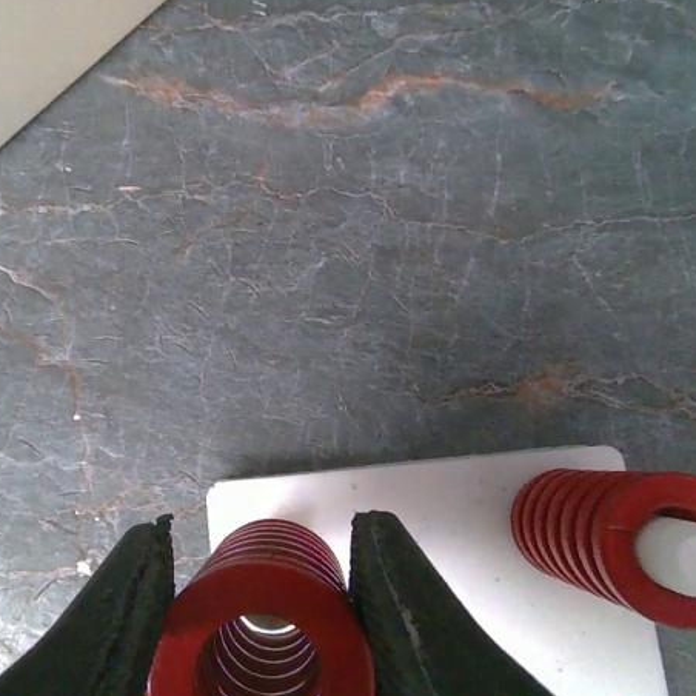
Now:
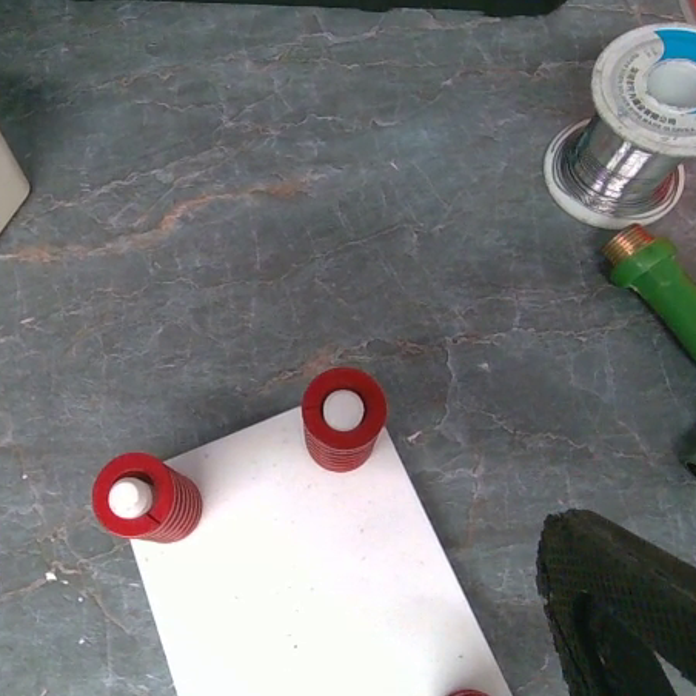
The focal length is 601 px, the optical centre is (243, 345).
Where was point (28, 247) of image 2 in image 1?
[154, 76]
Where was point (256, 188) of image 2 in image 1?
[520, 87]
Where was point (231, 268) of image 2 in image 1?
[451, 201]
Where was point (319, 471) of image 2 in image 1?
[517, 561]
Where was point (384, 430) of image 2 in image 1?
hidden
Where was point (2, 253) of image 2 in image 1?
[114, 74]
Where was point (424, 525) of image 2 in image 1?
[652, 690]
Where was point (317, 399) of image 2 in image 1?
[636, 518]
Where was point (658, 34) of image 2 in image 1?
out of view
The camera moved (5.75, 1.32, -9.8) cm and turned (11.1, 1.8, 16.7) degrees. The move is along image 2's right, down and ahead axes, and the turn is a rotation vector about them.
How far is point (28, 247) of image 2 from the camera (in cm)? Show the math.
In image 1: (154, 76)
Lens distortion: small
Corrected for the turn = (154, 76) rotated by (-11.1, -1.8, -16.7) degrees = (87, 240)
Shift in x = 87 − 28 = 59 px
Pixels from centre = 87 − 243 = -156 px
Depth = (focal length × move right − pixels from centre × move ahead) ÷ shift = (601 × 5.75 − (-156) × (-9.8)) ÷ 59 = (3455.75 − 1528.8) ÷ 59 = 1926.95 ÷ 59 = 32.7 cm
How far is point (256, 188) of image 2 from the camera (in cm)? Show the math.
In image 1: (520, 87)
Lens distortion: small
Corrected for the turn = (520, 87) rotated by (-11.1, -1.8, -16.7) degrees = (417, 158)
Shift in x = 417 − 256 = 161 px
Pixels from centre = 417 − 243 = 174 px
Depth = (focal length × move right − pixels from centre × move ahead) ÷ shift = (601 × 5.75 − 174 × (-9.8)) ÷ 161 = (3455.75 − (-1705.2)) ÷ 161 = 5160.95 ÷ 161 = 32.1 cm
